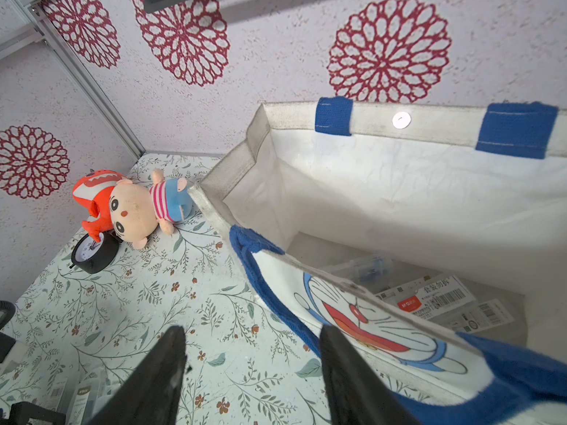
Question: Relative to the hand, does the canvas bag seen at (x=398, y=184) fall on the left or right?
Answer: I'd say right.

Question: Determine if the end effector, advanced 100 millimetres along its pointing direction, would still be short of the canvas bag seen at (x=398, y=184).
Answer: yes

